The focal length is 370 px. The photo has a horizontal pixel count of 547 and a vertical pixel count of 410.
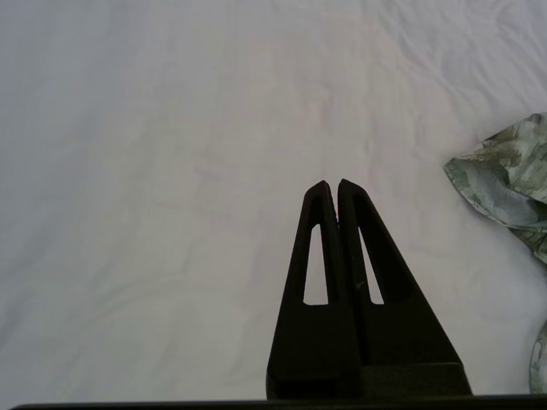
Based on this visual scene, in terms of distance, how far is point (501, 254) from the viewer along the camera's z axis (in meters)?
0.429

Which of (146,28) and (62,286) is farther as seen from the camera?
(146,28)

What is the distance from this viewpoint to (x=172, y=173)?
1.314 ft

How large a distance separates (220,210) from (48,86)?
228 mm

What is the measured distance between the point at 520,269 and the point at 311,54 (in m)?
0.382

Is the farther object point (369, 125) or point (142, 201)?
point (369, 125)

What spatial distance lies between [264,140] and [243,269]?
157mm

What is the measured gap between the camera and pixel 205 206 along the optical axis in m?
0.392

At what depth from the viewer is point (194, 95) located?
0.446m

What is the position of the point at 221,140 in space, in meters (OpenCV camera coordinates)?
(-0.057, -0.073, 0.428)

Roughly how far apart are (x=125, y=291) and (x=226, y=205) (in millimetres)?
126

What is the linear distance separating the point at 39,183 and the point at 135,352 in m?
0.186

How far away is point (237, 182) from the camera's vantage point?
410 millimetres

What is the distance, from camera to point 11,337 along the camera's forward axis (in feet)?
1.036

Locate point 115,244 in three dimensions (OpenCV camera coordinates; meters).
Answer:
(-0.147, 0.037, 0.360)

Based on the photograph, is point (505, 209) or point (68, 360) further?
point (505, 209)

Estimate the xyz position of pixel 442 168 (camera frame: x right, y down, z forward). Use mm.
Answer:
(221, -47, 468)

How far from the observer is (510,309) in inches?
15.80

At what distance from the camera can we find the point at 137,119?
16.53 inches

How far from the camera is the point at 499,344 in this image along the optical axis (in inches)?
15.08

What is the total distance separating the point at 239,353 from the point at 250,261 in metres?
0.087
